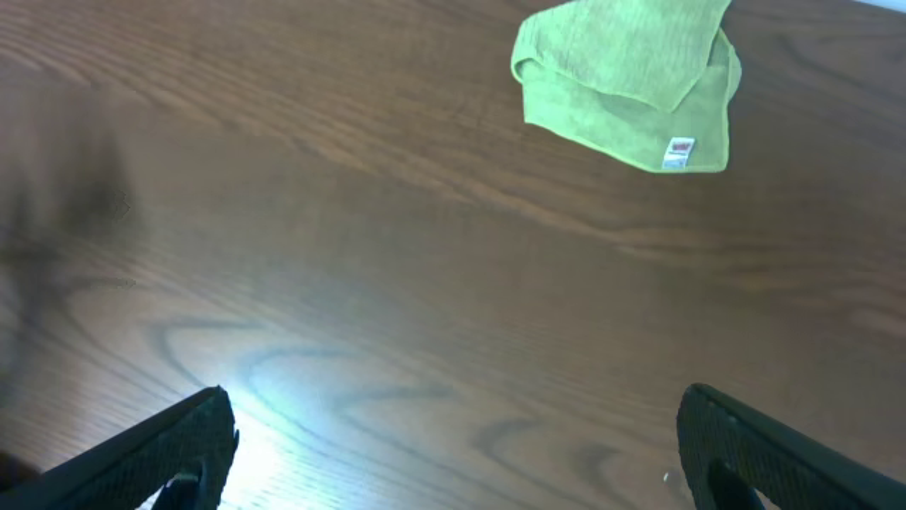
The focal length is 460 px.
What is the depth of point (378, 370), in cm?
43.6
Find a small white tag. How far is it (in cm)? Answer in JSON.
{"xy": [681, 146], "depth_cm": 45.5}
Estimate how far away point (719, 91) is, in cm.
45.2
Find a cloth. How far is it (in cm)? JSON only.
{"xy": [627, 70], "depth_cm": 46.5}
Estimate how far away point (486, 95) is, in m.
0.49
